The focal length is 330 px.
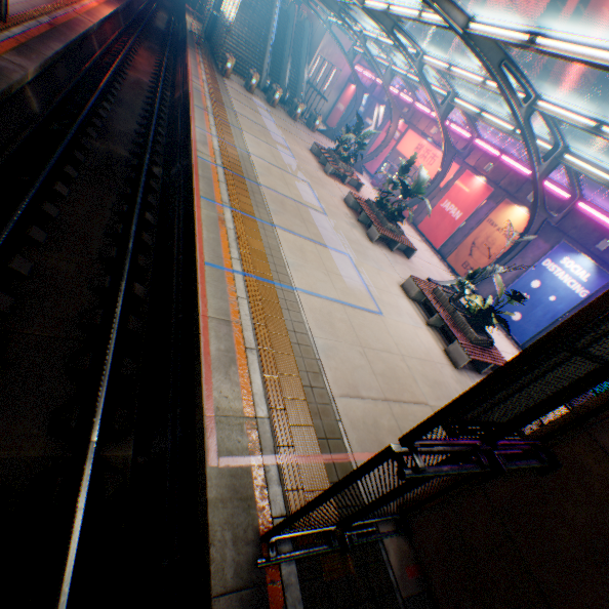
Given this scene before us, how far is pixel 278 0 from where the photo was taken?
103 feet

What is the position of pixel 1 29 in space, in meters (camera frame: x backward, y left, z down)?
(-9.87, 9.12, -8.28)

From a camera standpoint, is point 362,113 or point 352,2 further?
point 362,113

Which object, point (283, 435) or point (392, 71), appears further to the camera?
point (392, 71)

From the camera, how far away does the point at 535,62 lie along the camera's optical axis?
149 ft

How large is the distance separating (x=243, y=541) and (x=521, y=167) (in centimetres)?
1921

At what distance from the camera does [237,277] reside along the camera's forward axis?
7.46 m

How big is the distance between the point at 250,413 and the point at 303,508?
1975mm

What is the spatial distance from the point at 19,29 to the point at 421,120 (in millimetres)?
22639

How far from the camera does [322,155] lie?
20485mm

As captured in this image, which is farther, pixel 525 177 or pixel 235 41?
pixel 235 41

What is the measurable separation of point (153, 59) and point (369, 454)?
2720cm

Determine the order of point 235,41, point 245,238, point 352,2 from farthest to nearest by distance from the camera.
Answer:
point 235,41 > point 352,2 > point 245,238

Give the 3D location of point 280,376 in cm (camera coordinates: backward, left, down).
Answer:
(-599, 44, 132)

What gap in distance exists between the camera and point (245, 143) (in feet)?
50.2

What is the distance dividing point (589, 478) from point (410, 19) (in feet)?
42.4

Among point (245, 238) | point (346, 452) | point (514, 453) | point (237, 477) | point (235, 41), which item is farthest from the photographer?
point (235, 41)

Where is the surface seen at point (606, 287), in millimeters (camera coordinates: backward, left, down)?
(-13147, -12122, -679)

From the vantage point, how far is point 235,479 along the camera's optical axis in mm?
4294

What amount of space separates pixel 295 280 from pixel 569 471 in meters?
6.49

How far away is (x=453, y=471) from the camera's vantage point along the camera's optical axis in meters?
2.79

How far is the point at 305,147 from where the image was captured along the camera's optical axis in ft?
72.4

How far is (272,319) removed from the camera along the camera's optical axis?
278 inches
